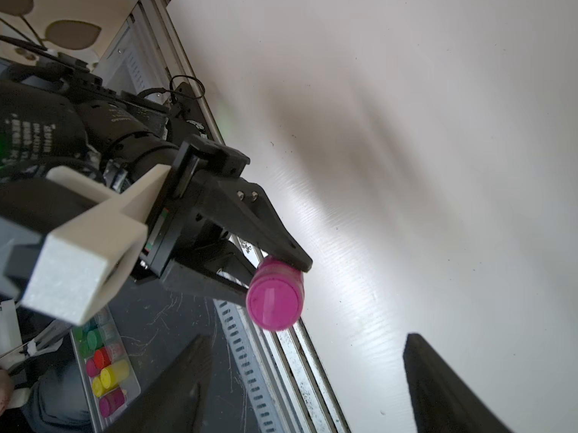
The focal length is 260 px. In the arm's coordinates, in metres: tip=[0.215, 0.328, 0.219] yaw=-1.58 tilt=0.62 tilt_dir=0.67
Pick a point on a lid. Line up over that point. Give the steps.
Lid: at (271, 302)
Going straight down, the gripper lands at: (380, 257)
Gap right in the image ≈ -0.037 m
Gap up in the image ≈ 0.000 m
Image right, in the arm's axes = (cos(yaw), sin(yaw)) = (cos(-1.58), sin(-1.58)) = (-0.009, -1.000)
Image up, in the arm's axes = (-sin(yaw), cos(yaw)) = (1.000, -0.009)
Move = gap right * image right + gap up * image up = -0.037 * (-0.009, -1.000) + 0.000 * (1.000, -0.009) = (0.000, 0.037) m
Goal = tip + move = (0.215, 0.328) + (0.000, 0.037) = (0.215, 0.365) m
Length of the move = sqrt(0.000^2 + 0.037^2) = 0.037 m
Already lined up (within 0.02 m)? 0.037 >= 0.02, so no
